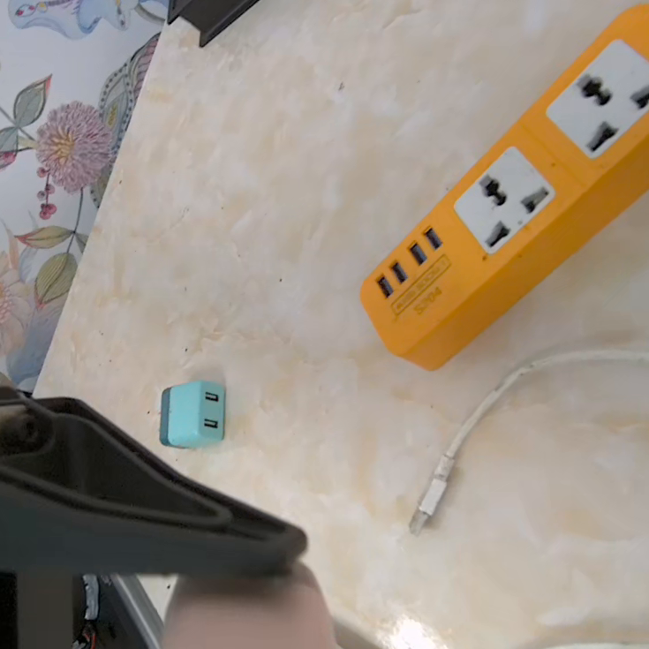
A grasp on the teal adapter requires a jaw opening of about 0.047 metres.
